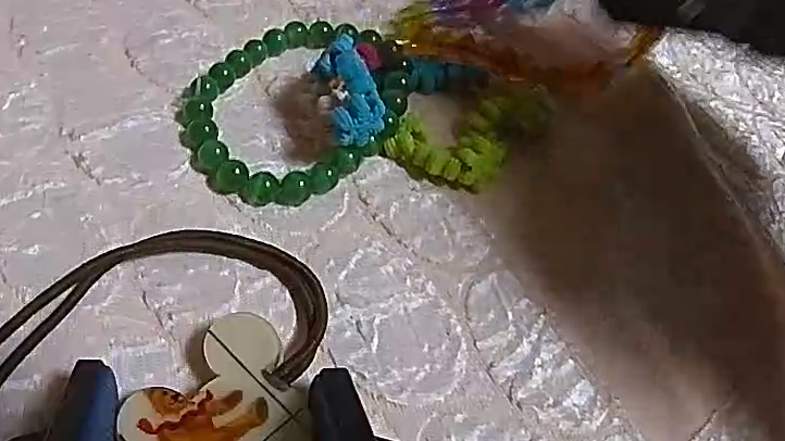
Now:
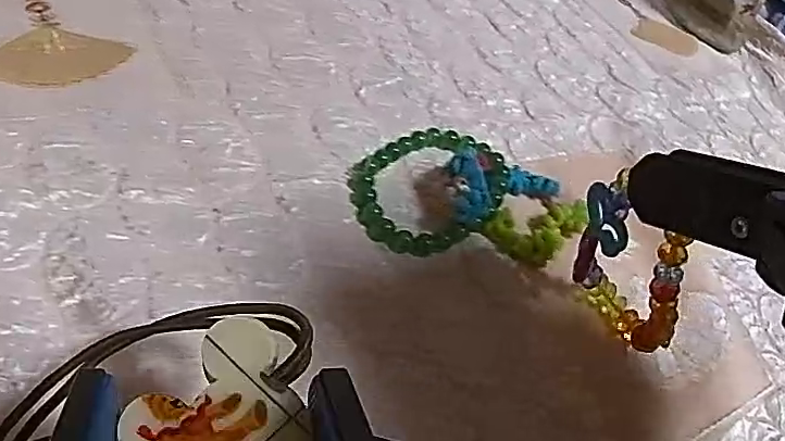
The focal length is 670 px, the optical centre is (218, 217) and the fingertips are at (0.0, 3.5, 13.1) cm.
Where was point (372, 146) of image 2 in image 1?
[208, 60]
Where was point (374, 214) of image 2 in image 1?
[216, 156]
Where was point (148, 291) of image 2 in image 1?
out of view
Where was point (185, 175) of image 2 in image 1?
out of view
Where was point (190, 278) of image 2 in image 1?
out of view
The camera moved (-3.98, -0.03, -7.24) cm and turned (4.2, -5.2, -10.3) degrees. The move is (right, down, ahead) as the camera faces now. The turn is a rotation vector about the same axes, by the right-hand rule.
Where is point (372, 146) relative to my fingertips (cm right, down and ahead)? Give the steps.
Same point in image 1: (208, 60)
Lens distortion: small
Corrected for the turn = (208, 60) rotated by (-4.2, 5.2, 10.3) degrees = (292, 116)
Disparity in x = 292 - 372 = -80 px
Pixels from centre = 292 - 218 = 74 px
Depth = (focal length × move right - pixels from centre × move ahead) / disparity = (670 × (-3.98) - 74 × (-7.24)) / (-80) = (-2666.6 - (-535.76)) / (-80) = -2130.84 / (-80) = 26.6 cm
Right of the camera ≈ 6.3 cm
Down from the camera ≈ -2.9 cm
From the fingertips = (right, down, depth) - fingertips = (6.3, -2.9, 26.6) - (0.0, 3.5, 13.1) = (6.3, -6.4, 13.5) cm
Between the fingers? no
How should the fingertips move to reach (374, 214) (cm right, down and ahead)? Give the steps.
Same point in image 1: (216, 156)
Lens distortion: small
Corrected for the turn = (216, 156) rotated by (-4.2, 5.2, 10.3) degrees = (283, 211)
Disparity in x = 283 - 374 = -91 px
Pixels from centre = 283 - 218 = 65 px
Depth = (focal length × move right - pixels from centre × move ahead) / disparity = (670 × (-3.98) - 65 × (-7.24)) / (-91) = (-2666.6 - (-470.6)) / (-91) = -2196 / (-91) = 24.1 cm
Right of the camera ≈ 5.8 cm
Down from the camera ≈ -0.1 cm
From the fingertips = (right, down, depth) - fingertips = (5.8, -0.1, 24.1) - (0.0, 3.5, 13.1) = (5.8, -3.6, 11.0) cm
Between the fingers? no
